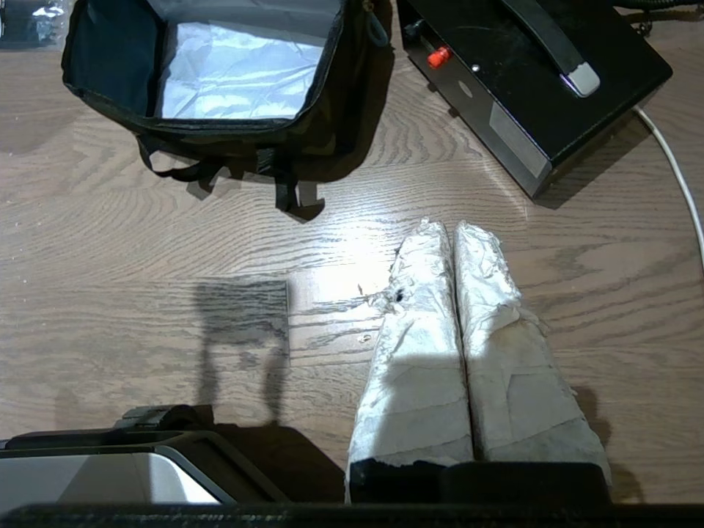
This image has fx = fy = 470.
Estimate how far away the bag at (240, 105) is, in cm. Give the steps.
Real span: about 35.2 cm
Edge pixels: (88, 105), (383, 105)
Span in the image = 383 - 88 = 295 px
Depth = focal length * real span / span in the image = 470 * 35.2 / 295 = 56.1 cm
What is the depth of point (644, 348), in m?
0.59
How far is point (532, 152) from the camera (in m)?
0.51
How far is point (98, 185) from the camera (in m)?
0.67
